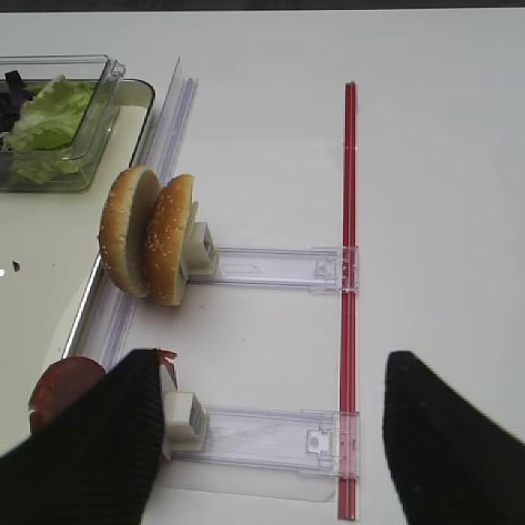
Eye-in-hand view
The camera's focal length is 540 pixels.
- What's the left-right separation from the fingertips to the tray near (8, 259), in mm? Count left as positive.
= 210
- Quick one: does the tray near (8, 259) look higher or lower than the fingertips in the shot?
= higher
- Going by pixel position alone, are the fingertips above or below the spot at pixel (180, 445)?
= above
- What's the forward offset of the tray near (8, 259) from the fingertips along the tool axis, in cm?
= 29.6
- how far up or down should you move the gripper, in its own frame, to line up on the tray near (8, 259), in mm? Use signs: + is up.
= -105
